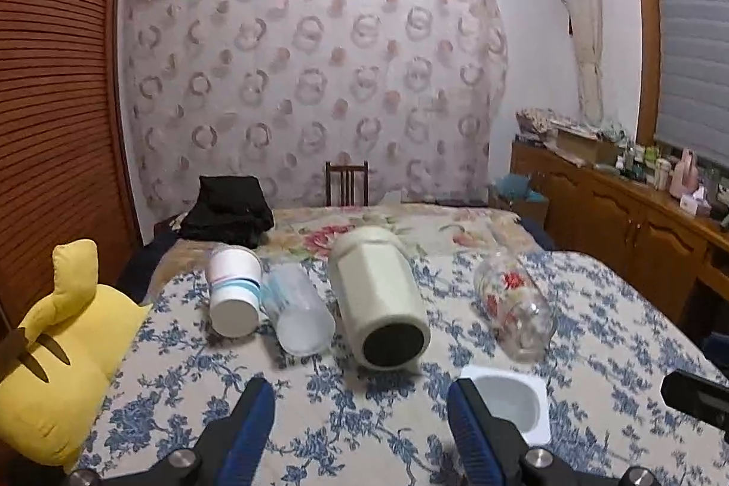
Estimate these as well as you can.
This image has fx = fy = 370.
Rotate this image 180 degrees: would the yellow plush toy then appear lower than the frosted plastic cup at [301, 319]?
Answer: No.
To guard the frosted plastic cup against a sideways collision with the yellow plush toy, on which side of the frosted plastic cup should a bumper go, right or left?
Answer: Left.
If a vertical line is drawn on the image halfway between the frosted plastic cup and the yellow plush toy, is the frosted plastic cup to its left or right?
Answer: Right.
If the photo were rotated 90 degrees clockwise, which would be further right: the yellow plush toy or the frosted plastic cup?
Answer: The frosted plastic cup.
